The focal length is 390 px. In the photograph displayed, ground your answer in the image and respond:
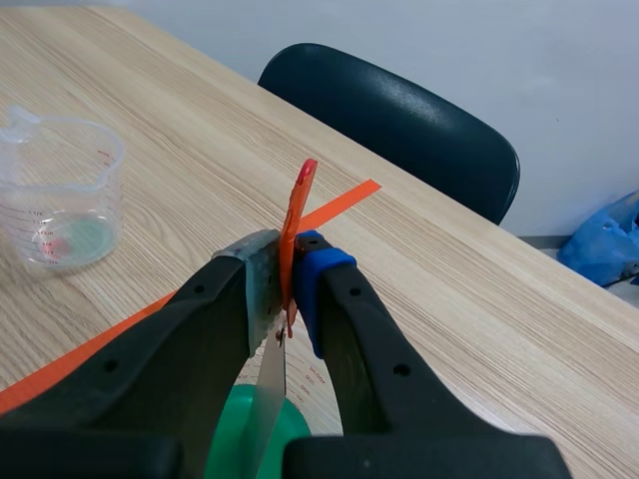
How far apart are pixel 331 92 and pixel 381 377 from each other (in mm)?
593

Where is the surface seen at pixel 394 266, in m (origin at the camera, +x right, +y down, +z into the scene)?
(0.068, 0.029, 0.384)

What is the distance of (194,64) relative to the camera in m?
0.626

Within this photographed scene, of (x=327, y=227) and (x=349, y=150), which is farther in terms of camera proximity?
(x=349, y=150)

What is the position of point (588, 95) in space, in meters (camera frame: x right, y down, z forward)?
(0.796, -0.430, 1.166)

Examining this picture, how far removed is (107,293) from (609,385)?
42.3cm

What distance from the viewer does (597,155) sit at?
1366 mm

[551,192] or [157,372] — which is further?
[551,192]

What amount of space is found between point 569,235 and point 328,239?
167.7cm

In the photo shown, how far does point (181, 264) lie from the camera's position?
0.325 metres

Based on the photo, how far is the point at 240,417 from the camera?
20.9 cm

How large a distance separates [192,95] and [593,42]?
42.79 inches

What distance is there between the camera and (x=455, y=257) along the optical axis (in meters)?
0.417

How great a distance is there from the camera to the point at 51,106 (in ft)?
1.476

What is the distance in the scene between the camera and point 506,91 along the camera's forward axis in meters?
1.093

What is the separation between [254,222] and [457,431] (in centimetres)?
34.5

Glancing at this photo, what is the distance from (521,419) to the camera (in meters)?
0.292

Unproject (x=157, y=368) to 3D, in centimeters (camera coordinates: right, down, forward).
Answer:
(-2.9, 2.2, 6.6)

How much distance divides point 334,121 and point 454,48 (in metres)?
0.560

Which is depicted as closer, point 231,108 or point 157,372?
point 157,372

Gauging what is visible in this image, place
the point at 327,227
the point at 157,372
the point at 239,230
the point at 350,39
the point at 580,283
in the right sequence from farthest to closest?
the point at 350,39
the point at 580,283
the point at 327,227
the point at 239,230
the point at 157,372

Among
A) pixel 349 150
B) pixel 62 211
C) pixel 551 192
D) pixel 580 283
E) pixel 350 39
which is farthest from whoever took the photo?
pixel 551 192

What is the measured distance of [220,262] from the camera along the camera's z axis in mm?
99
